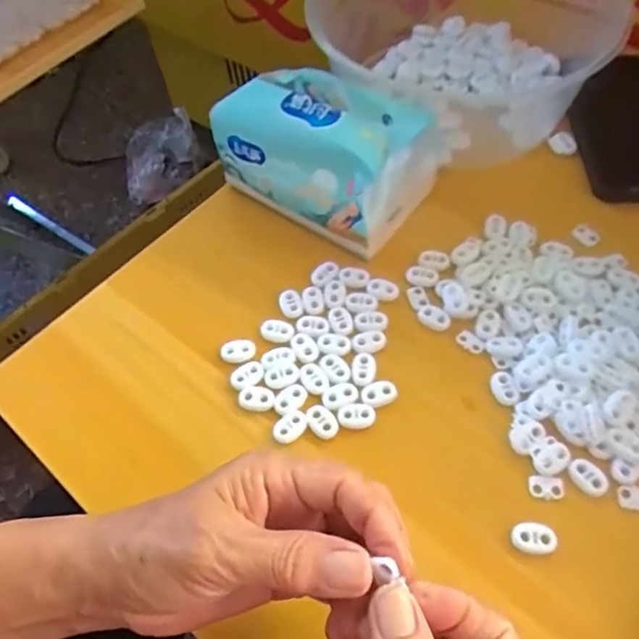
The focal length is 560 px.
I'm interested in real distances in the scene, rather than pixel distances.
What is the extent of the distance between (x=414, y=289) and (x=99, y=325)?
22.4 centimetres

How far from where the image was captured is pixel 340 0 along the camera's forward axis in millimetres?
640

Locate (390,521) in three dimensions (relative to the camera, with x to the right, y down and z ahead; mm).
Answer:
(28, 79, 218)

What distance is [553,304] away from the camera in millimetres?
373

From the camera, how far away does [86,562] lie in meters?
0.244

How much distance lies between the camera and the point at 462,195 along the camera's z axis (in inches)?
17.64

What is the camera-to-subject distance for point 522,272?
38.2cm

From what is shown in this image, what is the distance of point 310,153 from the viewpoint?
1.260 feet

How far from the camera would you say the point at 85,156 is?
130.0 centimetres

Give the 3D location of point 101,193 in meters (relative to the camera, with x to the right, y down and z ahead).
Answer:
(-0.495, -0.285, 1.275)

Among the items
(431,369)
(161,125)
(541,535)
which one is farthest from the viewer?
(161,125)

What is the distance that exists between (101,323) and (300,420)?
164 mm

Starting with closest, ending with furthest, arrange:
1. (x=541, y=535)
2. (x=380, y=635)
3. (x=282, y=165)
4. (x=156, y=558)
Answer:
(x=380, y=635), (x=156, y=558), (x=541, y=535), (x=282, y=165)

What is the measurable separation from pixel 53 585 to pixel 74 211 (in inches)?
43.39

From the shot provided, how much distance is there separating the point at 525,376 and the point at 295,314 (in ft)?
0.504

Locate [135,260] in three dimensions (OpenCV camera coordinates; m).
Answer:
(-0.139, -0.045, 0.424)

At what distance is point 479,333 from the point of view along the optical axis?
370mm

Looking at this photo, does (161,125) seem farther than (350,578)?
Yes

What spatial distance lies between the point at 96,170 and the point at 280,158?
1.030 metres

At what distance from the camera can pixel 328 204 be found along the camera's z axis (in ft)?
1.287

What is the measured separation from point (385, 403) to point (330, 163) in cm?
16.3

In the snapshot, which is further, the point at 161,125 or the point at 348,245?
the point at 161,125
